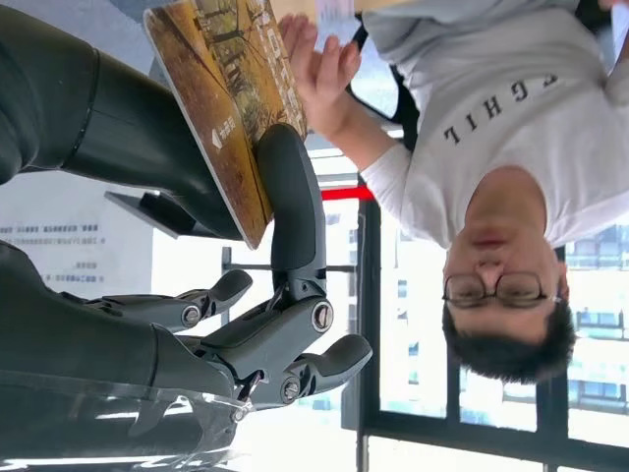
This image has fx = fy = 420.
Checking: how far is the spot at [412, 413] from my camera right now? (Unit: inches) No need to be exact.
126 in
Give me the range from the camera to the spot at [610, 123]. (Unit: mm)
710 mm
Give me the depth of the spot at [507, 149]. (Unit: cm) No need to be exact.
76 cm
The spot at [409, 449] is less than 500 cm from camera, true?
Yes
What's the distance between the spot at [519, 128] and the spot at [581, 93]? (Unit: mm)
107 mm
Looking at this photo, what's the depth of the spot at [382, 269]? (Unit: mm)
3452 mm
